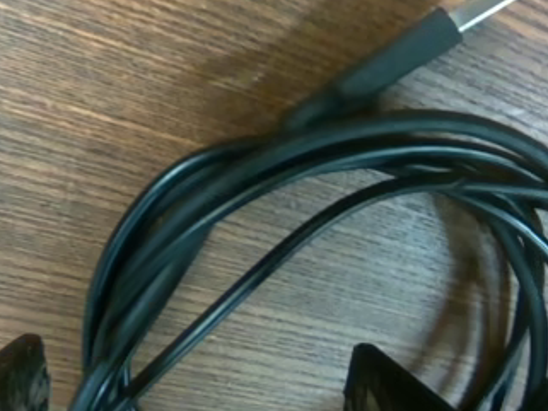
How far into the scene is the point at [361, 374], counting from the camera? 9.3 cm
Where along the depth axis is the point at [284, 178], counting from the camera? 11.1 cm
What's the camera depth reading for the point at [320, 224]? 12.5 cm
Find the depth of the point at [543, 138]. 14.4 cm
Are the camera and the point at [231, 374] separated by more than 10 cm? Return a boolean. True
